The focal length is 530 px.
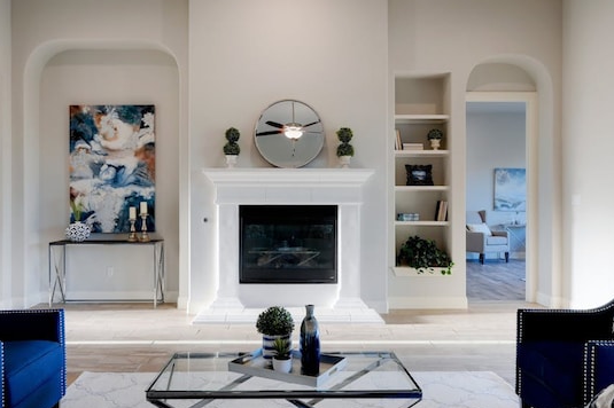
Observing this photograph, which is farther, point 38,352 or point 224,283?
point 224,283

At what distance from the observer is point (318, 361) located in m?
2.55

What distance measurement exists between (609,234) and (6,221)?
588 cm

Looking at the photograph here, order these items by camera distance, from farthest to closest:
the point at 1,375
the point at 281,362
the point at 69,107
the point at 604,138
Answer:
the point at 69,107 > the point at 604,138 > the point at 281,362 > the point at 1,375

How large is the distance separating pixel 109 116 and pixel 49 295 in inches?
82.8

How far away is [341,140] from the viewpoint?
5.29 meters

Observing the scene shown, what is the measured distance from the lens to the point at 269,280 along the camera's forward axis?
533 cm

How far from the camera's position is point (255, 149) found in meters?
5.37

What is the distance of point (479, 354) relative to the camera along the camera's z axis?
13.6ft

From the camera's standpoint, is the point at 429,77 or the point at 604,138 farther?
the point at 429,77

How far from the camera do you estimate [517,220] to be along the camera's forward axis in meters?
11.0

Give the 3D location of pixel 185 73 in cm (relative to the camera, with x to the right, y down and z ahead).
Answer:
(-128, -137, 548)

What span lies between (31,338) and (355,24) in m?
4.15

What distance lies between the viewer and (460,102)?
5.67m

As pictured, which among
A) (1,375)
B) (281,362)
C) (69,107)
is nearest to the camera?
(1,375)

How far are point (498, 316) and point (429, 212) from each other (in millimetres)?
1340

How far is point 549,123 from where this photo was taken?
19.0 ft

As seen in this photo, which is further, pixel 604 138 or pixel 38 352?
pixel 604 138

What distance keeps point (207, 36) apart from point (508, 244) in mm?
7334

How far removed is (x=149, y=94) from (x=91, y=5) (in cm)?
108

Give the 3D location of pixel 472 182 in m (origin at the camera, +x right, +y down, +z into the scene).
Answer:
(3.38, -0.44, 10.93)

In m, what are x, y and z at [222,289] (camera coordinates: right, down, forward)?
(-0.85, 0.86, 5.25)

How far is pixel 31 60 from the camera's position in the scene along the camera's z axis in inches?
215
